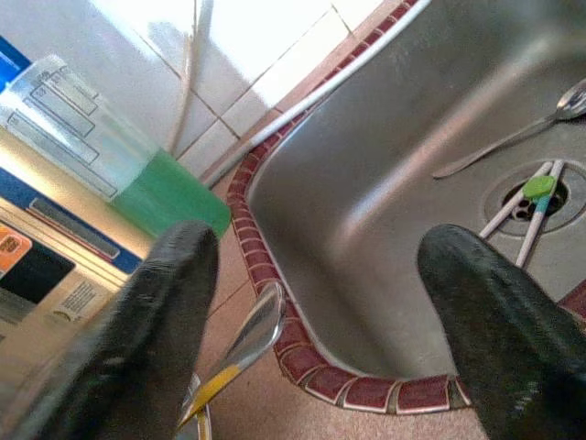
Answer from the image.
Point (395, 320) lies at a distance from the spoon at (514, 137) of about 0.23 meters.
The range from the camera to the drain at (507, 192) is 0.35 meters.
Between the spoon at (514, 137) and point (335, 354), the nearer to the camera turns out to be point (335, 354).
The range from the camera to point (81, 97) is 0.25 meters.
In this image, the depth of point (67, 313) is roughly 0.30 meters.
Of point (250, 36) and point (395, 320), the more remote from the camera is point (250, 36).
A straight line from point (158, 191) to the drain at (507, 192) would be 0.31 meters long.
